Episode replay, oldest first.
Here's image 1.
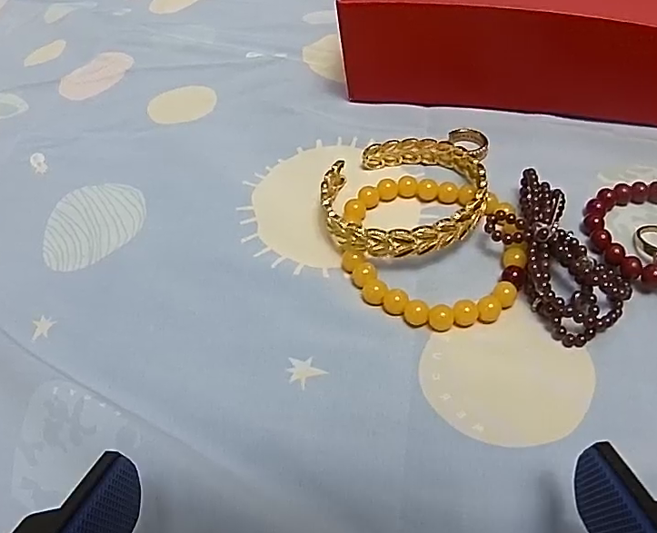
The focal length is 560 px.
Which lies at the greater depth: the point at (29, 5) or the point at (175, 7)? That would be the point at (29, 5).
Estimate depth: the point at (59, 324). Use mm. Roughly 176 mm from the viewpoint.
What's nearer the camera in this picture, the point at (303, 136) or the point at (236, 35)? Closer: the point at (303, 136)
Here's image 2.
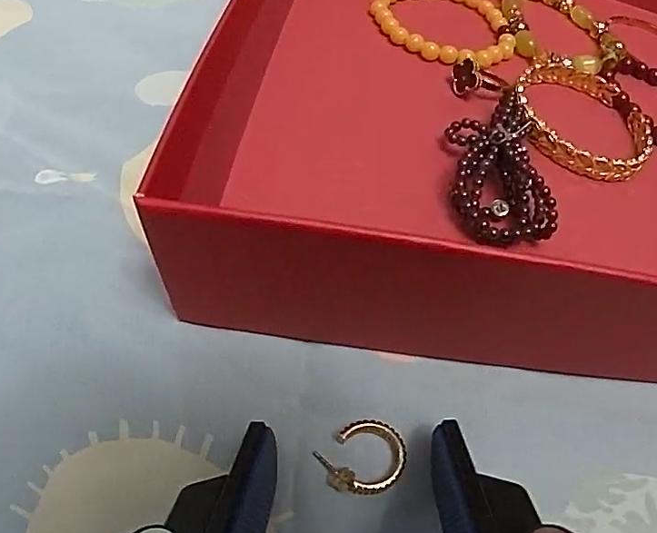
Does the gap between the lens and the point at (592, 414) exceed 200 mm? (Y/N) N
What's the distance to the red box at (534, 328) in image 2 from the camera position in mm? Estimated at 119 mm.
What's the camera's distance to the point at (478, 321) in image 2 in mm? Close to 119 mm.
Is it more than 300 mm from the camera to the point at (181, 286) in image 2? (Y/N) N
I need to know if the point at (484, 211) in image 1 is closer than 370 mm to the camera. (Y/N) Y
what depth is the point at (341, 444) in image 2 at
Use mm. 126 mm or so.
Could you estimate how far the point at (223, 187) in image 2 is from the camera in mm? 163 mm, roughly.
